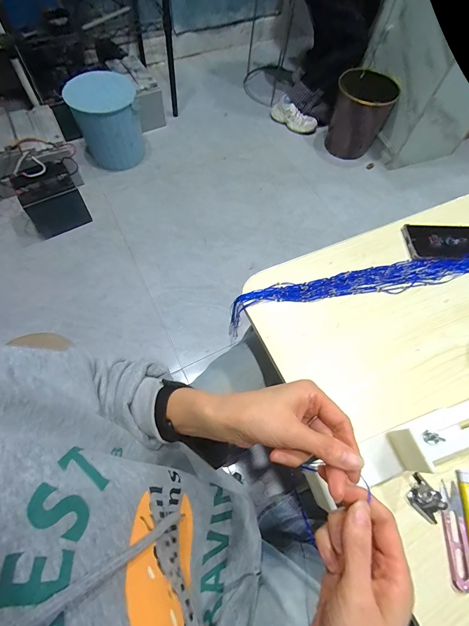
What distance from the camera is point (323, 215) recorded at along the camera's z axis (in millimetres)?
1219

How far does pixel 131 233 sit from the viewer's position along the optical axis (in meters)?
1.113

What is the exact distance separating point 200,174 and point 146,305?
0.623 m

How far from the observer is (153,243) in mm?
1113

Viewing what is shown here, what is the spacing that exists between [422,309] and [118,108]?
46.55 inches

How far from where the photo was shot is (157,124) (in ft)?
4.460

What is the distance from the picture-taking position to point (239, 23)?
5.118 feet

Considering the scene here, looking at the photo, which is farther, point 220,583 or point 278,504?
point 278,504

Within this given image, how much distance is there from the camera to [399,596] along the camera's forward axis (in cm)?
19.6

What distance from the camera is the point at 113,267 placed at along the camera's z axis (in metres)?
1.043

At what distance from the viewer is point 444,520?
352 mm

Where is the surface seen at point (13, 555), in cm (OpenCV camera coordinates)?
(-12.0, 13.1, 16.4)

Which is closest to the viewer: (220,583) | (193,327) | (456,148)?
(220,583)

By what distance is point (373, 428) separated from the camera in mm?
390

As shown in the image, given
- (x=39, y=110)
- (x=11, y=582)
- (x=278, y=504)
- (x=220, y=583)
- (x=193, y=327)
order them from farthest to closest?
(x=39, y=110) → (x=193, y=327) → (x=278, y=504) → (x=220, y=583) → (x=11, y=582)

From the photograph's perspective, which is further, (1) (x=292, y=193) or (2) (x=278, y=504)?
(1) (x=292, y=193)

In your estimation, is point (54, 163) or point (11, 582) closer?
point (11, 582)

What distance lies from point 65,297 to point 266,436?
0.973 m

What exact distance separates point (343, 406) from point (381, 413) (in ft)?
0.164

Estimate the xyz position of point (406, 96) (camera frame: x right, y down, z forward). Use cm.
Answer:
(68.7, -86.0, 120.5)

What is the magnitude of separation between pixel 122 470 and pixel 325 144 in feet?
5.157

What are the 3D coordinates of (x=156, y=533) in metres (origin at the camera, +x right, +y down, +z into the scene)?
(-0.059, 0.167, 0.229)

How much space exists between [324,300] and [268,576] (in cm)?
41.8
